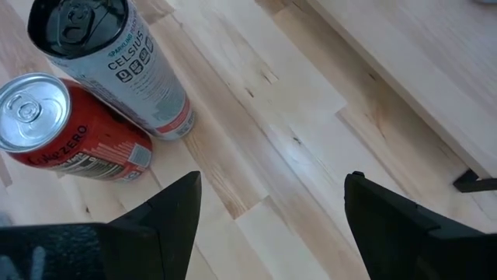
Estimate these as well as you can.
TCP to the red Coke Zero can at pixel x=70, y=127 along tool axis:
0.057 m
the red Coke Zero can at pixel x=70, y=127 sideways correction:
left: 0.129 m
